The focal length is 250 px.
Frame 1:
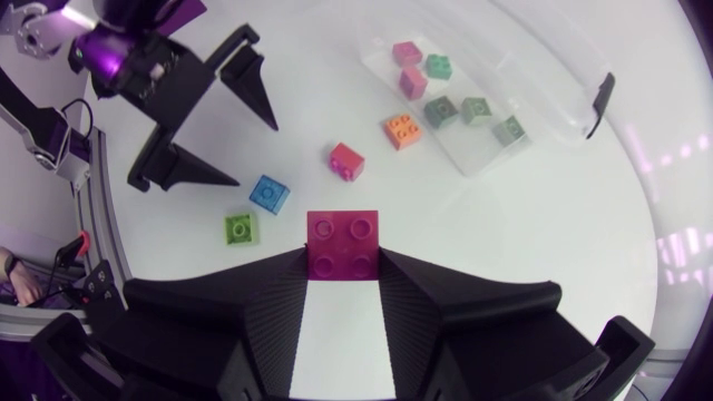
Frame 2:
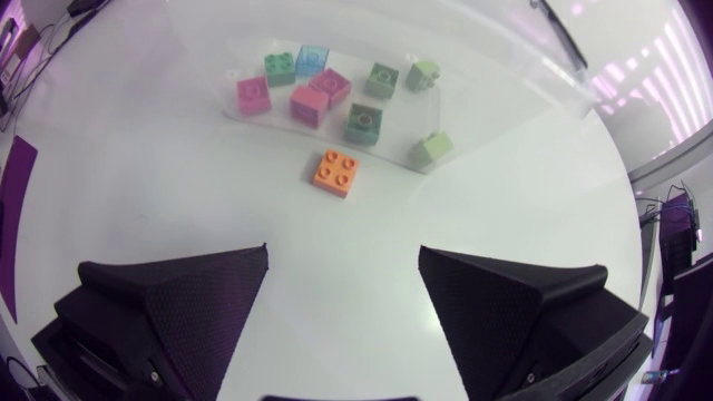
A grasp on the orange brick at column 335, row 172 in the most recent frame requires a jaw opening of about 32 mm.
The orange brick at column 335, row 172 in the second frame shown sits 215 mm from the camera.
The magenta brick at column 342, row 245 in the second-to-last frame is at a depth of 102 mm.
